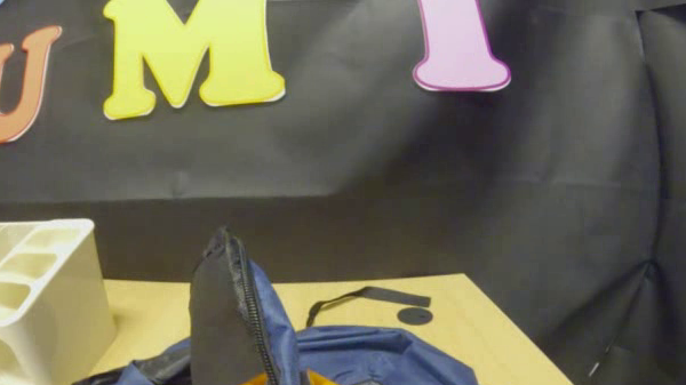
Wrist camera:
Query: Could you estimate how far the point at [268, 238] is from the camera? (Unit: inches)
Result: 24.6 inches
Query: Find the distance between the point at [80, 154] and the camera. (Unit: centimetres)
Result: 59.8 centimetres
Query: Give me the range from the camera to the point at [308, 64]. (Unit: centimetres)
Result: 57.7 centimetres
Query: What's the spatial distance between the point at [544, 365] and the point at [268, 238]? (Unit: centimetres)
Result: 48.6 centimetres
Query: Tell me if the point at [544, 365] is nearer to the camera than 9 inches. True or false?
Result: false
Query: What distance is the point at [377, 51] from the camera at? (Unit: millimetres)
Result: 569 millimetres
